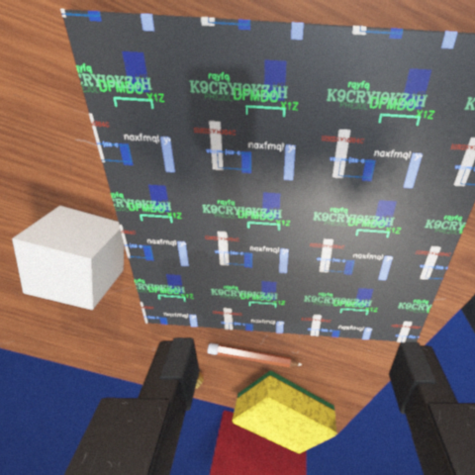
the pencil depth along approach from fingertips: 5 inches.
the cube @ (x=70, y=256) left/right from fingers: Left by 6 inches.
end effector approach distance the cube @ (x=70, y=256): 3 inches.
